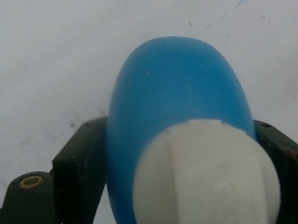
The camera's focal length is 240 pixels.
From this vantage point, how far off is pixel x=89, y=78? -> About 23.7 centimetres.
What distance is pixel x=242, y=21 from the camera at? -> About 24.4 centimetres.
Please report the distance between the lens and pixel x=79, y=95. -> About 23.6 centimetres.
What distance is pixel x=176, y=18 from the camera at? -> About 24.1 centimetres.
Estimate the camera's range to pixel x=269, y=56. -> About 24.6 centimetres.
